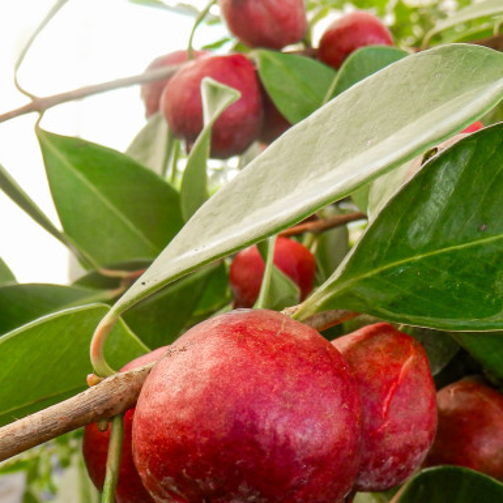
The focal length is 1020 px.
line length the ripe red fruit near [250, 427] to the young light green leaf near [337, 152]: 4.0cm
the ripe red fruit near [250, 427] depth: 13.6cm
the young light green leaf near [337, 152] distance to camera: 14.3cm
